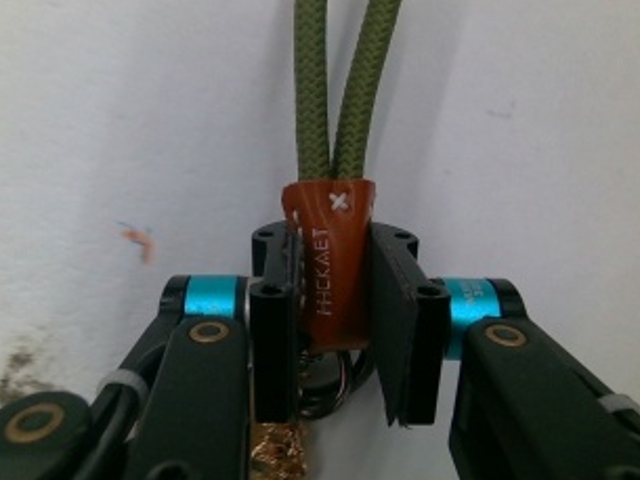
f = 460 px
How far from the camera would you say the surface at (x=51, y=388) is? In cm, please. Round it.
13 centimeters, roughly.
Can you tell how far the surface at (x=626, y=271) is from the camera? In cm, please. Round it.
The surface at (x=626, y=271) sits about 12 centimeters away.
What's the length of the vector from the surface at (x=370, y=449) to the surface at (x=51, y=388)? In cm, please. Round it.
Around 9 centimeters.
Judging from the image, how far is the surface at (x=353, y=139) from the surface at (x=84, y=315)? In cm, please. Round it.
approx 9 centimeters
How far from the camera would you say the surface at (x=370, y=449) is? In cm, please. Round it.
Its depth is about 12 centimeters.
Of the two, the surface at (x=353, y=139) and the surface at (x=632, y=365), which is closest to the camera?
Looks like the surface at (x=353, y=139).
